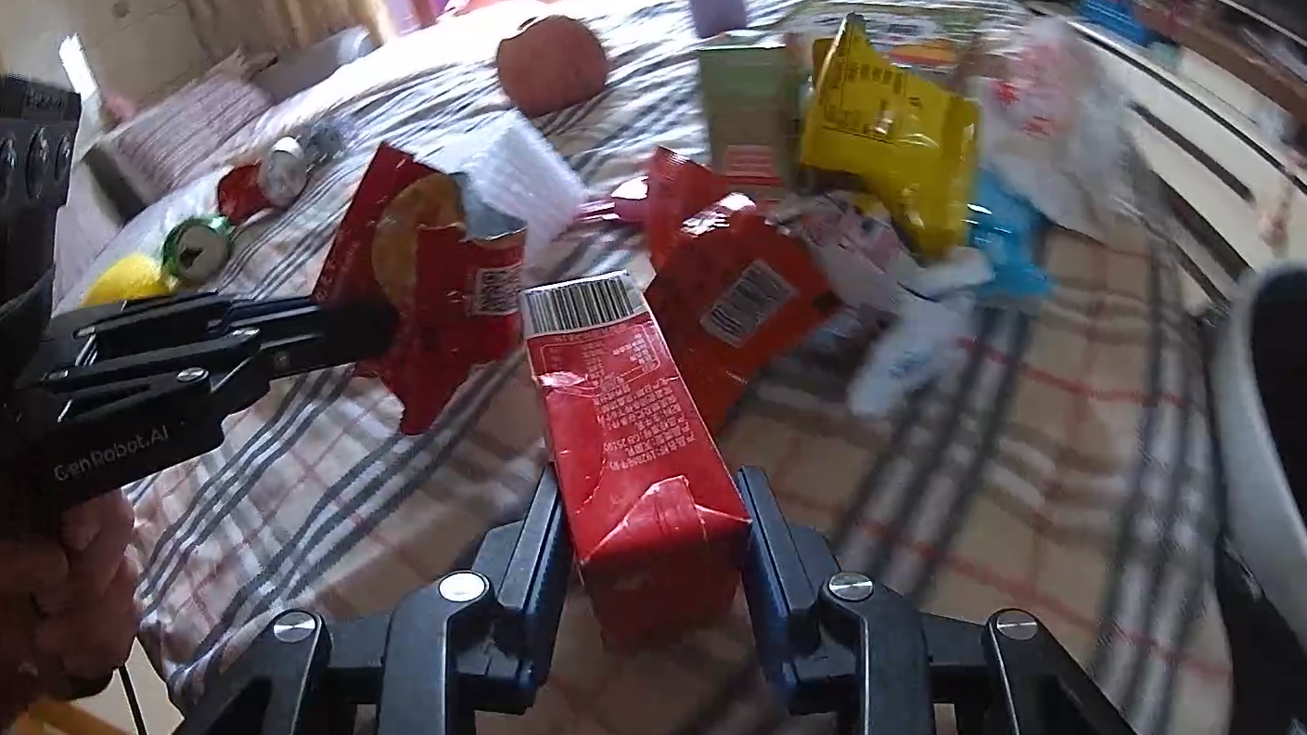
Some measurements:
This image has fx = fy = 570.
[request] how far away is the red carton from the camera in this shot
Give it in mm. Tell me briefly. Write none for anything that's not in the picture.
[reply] About 114 millimeters.
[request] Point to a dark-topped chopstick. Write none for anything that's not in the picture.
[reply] none
